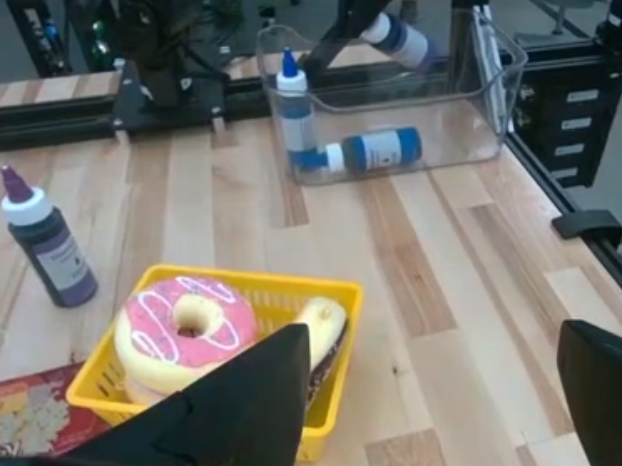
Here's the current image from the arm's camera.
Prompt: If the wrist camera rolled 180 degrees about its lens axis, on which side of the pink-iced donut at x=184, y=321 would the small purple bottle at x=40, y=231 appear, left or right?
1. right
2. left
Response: 1

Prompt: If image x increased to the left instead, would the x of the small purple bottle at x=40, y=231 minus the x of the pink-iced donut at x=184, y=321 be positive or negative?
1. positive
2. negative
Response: 1

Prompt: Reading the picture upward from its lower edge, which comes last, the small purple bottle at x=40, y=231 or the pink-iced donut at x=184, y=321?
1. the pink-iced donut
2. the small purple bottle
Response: 2

